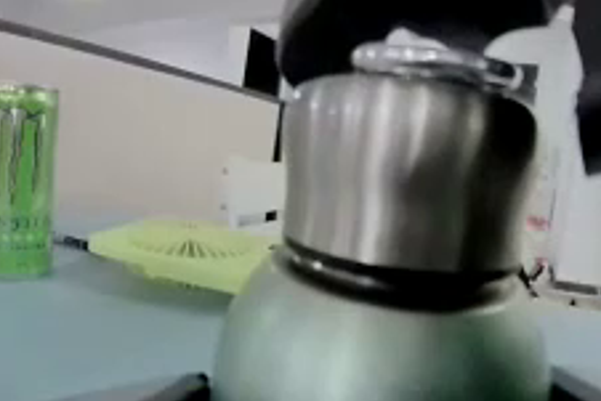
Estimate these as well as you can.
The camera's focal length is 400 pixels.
is the silver lid at [405, 152] thinner than 2.8 centimeters across
(yes/no)
Answer: no
Compare the depth of the green drink can at [17, 195] and the silver lid at [405, 152]. Which is farther?
Answer: the green drink can
Q: distance between the silver lid at [405, 152] and the green drink can at [17, 195]?
Answer: 31.8 centimeters
